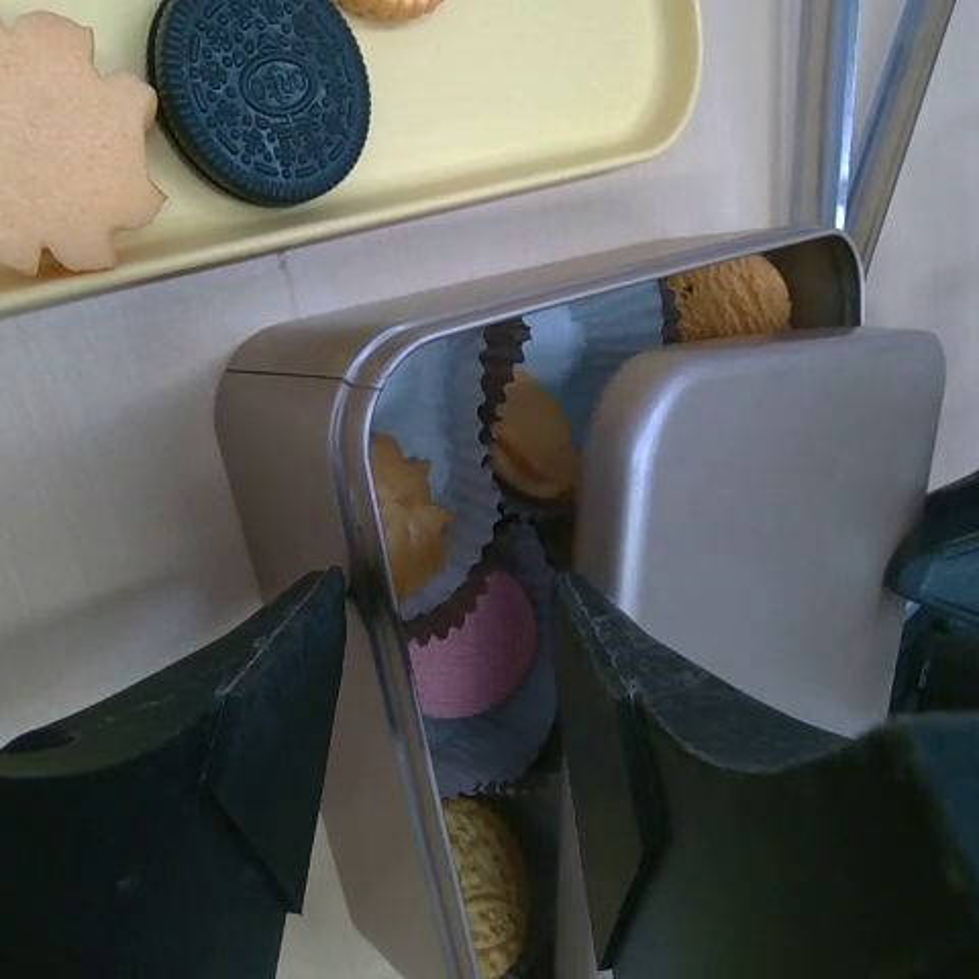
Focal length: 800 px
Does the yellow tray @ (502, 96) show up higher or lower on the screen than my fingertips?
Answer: Higher
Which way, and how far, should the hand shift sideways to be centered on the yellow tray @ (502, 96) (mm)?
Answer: Right by 13 mm
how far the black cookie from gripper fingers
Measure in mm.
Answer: 107 mm
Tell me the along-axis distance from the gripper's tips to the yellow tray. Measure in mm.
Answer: 136 mm
